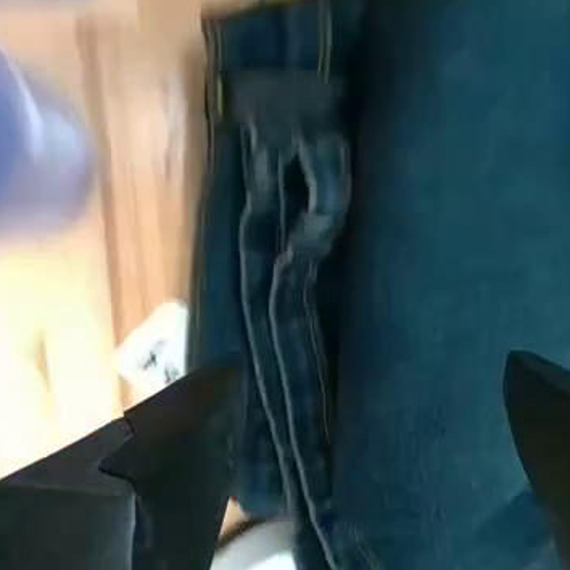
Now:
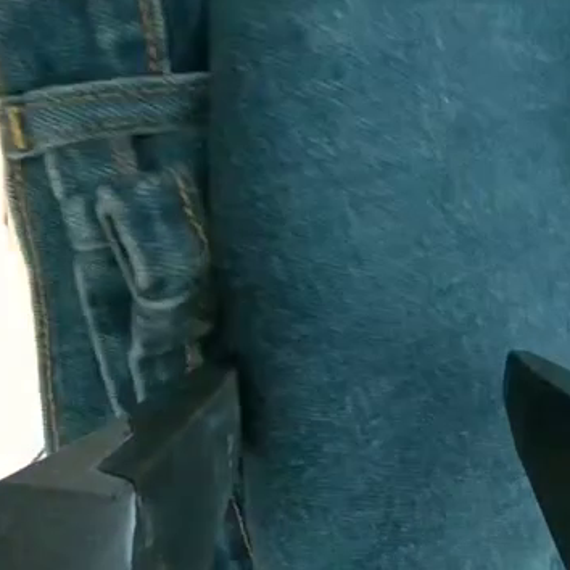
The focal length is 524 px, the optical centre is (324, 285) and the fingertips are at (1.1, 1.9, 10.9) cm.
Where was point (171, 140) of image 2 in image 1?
[327, 123]
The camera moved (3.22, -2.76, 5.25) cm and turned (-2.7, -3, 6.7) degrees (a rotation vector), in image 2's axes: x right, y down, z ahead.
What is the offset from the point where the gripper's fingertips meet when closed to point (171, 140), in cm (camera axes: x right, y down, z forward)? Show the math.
In image 1: (327, 123)
Lens distortion: small
Corrected for the turn = (327, 123) rotated by (2.7, 3, -6.7) degrees = (334, 95)
Parallax in x = 334 - 171 = 163 px
Pixels from centre = 334 - 324 = 10 px
Depth = (focal length * move right - pixels from centre * move ahead) / parallax = (524 * 3.22 - 10 * 5.25) / 163 = (1687.28 - 52.5) / 163 = 1634.78 / 163 = 10.0 cm
Right of the camera = (x - centre x) * depth / focal length = (171 - 324) * 10.0 / 524 = -2.9 cm
Down from the camera = (y - centre y) * depth / focal length = (140 - 285) * 10.0 / 524 = -2.8 cm
Offset = (right, down, depth) - fingertips = (-2.9, -2.8, 10.0) - (1.1, 1.9, 10.9) = (-4.0, -4.7, -0.9) cm
If I closed now, would that point be between the fingertips? no
